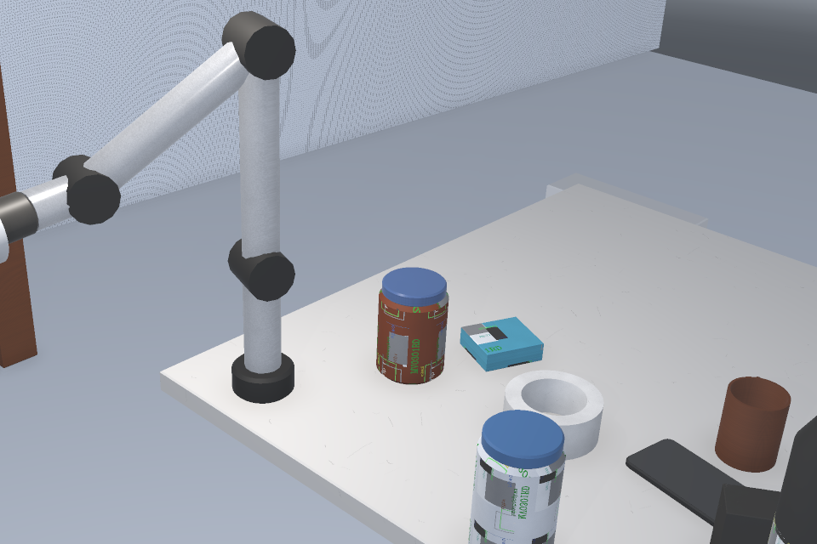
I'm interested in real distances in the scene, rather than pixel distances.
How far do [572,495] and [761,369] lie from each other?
39.3 centimetres

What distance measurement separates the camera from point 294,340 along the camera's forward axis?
56.54 inches

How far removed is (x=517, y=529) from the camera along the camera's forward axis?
3.343 feet

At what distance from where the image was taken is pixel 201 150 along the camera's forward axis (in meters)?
4.06

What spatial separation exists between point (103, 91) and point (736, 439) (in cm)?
293.0

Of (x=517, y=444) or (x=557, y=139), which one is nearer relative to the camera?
(x=517, y=444)

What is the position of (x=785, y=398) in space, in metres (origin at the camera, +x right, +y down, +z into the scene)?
(0.422, 0.141, 1.223)

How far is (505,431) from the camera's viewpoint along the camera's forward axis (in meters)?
1.02

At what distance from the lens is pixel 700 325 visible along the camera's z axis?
152.3cm

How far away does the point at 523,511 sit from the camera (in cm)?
100.9

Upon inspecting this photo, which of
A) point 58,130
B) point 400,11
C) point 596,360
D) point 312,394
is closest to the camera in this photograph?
point 312,394

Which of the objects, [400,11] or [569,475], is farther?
[400,11]

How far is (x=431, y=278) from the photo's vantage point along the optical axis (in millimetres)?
1338

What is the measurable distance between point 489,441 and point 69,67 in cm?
292.2

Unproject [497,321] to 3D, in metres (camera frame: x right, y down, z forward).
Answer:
(0.118, 0.066, 1.451)

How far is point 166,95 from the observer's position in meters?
1.14

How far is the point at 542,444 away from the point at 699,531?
0.811 feet
